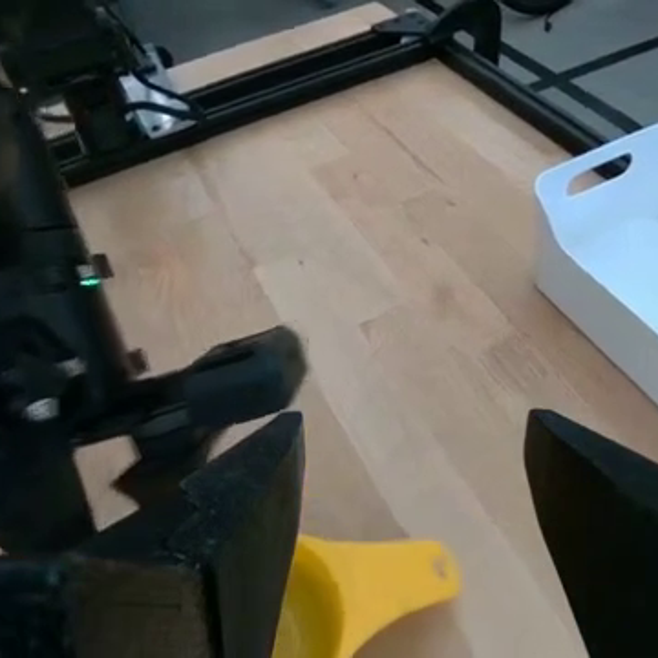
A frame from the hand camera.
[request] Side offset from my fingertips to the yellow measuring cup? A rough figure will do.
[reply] Left: 8 millimeters
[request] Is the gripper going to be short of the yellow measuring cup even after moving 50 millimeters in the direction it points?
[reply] Yes
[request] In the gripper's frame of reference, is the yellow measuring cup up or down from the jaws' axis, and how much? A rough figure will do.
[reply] Down: 140 millimeters
